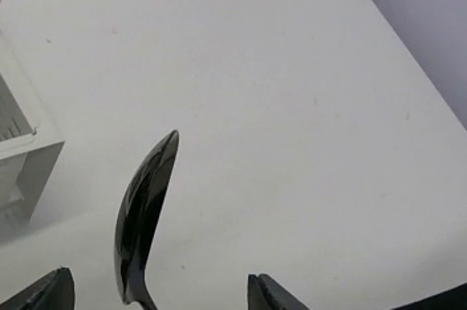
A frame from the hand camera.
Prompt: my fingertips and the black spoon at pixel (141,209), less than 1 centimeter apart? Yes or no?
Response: no

